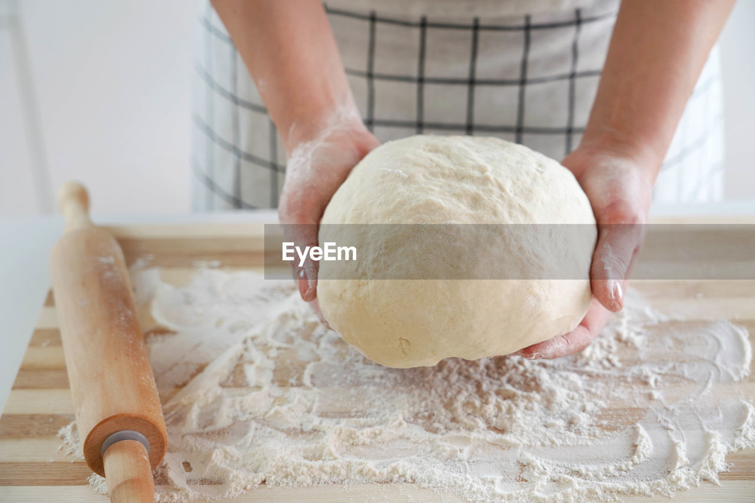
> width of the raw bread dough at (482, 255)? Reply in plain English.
Around 19.5 centimetres across.
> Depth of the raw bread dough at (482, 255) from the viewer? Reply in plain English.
Its depth is about 58.0 centimetres.
